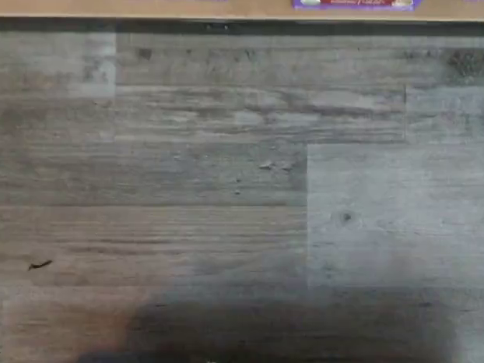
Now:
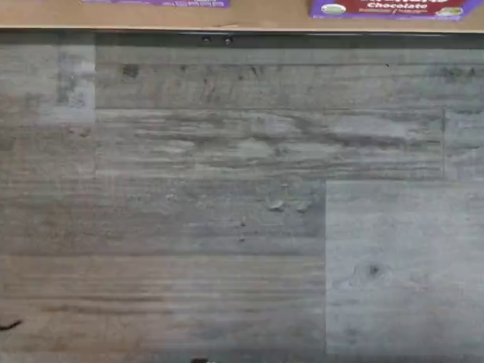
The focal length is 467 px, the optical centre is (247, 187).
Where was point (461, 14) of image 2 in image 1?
[412, 4]
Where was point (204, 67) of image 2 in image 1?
[206, 51]
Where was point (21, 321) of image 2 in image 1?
[51, 260]
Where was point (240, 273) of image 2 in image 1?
[235, 221]
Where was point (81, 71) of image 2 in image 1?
[104, 54]
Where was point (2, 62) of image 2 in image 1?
[39, 46]
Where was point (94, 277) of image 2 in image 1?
[114, 224]
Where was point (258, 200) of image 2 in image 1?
[251, 160]
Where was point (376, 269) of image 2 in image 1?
[348, 216]
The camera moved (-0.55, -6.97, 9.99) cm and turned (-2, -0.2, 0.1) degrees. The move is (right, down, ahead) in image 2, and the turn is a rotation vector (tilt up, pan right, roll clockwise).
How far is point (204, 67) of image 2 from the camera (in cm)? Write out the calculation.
In image 1: (206, 51)
Lens distortion: small
With the camera's turn undone = (206, 51) rotated by (2, 0.2, -0.1) degrees = (207, 33)
Shift in y = 33 − 67 = -34 px
Pixels from centre = 33 − 187 = -154 px
Depth = (focal length × move down − pixels from centre × move ahead) / shift = (467 × (-6.97) − (-154) × 9.99) / (-34) = (-3254.99 − (-1538.46)) / (-34) = -1716.53 / (-34) = 50.5 cm
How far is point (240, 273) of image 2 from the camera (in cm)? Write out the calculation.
In image 1: (235, 221)
Lens distortion: small
With the camera's turn undone = (235, 221) rotated by (2, 0.2, -0.1) degrees = (237, 205)
Shift in y = 205 − 273 = -68 px
Pixels from centre = 205 − 187 = 18 px
Depth = (focal length × move down − pixels from centre × move ahead) / shift = (467 × (-6.97) − 18 × 9.99) / (-68) = (-3254.99 − 179.82) / (-68) = -3434.81 / (-68) = 50.5 cm
